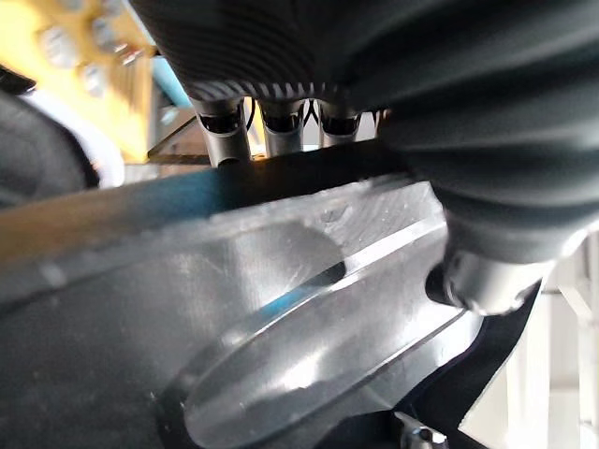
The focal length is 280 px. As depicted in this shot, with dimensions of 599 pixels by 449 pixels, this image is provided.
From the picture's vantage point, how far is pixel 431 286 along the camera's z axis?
12.2 centimetres

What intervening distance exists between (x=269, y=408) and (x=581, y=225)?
0.383 ft

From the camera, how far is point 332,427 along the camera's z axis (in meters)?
0.13

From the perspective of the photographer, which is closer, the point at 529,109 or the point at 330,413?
the point at 529,109

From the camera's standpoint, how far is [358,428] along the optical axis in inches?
5.43

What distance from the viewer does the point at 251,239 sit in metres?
0.09

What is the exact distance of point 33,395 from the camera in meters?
0.06

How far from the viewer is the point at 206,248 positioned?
7.7 cm

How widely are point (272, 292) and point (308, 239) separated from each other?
0.074ft

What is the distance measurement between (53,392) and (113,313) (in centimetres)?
2.3

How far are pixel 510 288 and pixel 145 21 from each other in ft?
0.38

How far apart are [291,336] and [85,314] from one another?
6.6cm

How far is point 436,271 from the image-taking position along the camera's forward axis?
0.399 ft

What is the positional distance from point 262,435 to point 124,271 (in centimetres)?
9.3

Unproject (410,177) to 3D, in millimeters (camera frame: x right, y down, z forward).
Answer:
(30, -16, 82)

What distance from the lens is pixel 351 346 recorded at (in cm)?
13.4

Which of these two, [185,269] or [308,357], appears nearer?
[185,269]

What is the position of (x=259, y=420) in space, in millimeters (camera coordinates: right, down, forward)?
(-19, 76, 115)

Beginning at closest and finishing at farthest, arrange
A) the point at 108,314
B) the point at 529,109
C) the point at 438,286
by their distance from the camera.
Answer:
1. the point at 529,109
2. the point at 108,314
3. the point at 438,286

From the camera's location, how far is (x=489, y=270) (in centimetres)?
7.6

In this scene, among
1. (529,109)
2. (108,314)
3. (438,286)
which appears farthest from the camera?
(438,286)

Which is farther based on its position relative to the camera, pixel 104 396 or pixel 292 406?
pixel 292 406

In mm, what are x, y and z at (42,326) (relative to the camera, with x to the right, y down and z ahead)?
(-55, 19, 58)
